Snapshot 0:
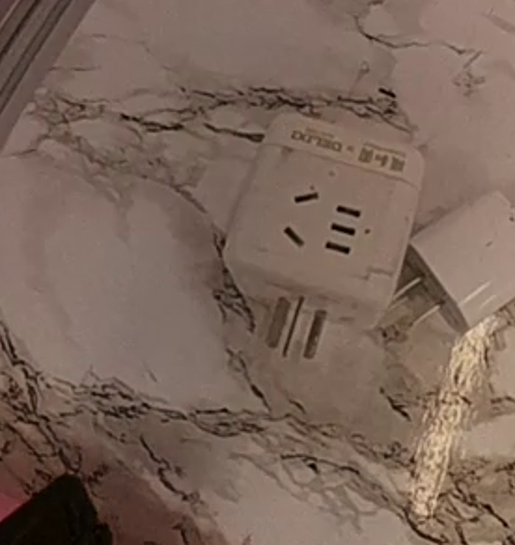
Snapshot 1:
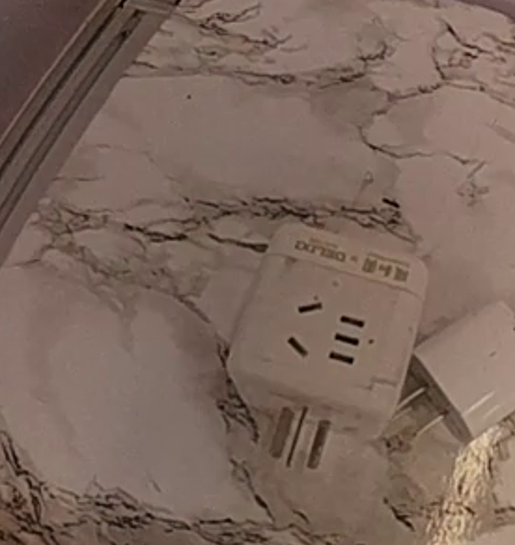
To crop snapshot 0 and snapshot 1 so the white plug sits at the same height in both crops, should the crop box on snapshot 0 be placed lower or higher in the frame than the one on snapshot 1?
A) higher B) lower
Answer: A) higher
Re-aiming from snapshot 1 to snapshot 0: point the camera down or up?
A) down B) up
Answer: A) down
